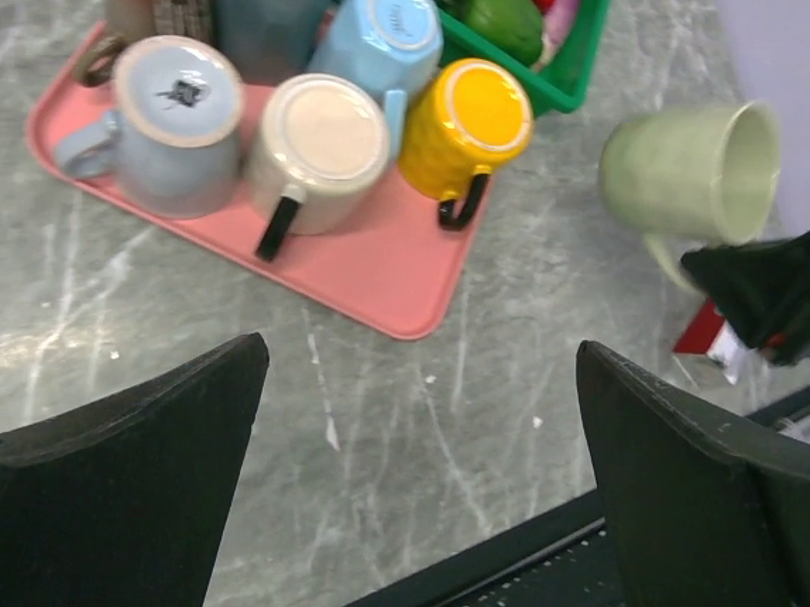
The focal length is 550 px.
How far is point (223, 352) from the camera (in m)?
0.128
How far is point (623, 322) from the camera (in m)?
0.538
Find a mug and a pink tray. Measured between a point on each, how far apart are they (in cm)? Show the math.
Mug: at (686, 172), depth: about 32.7 cm
Pink tray: at (373, 260), depth: about 43.4 cm
Gap across the image: about 20.5 cm
Depth gap = 43.4 - 32.7 = 10.7 cm
Straight-line distance = sqrt(gap across the image^2 + depth gap^2) = sqrt(20.5^2 + 10.7^2) = 23.1 cm
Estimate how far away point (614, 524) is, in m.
0.116
